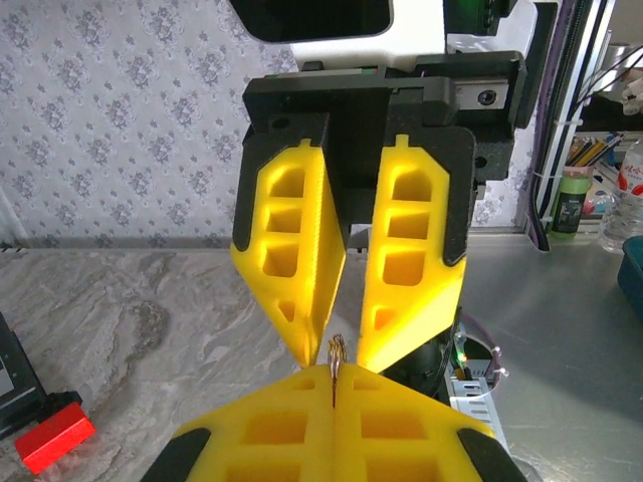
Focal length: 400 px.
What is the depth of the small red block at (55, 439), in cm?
41.1
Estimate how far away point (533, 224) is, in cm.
68.0
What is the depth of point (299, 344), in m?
0.106
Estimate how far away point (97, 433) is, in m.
0.423
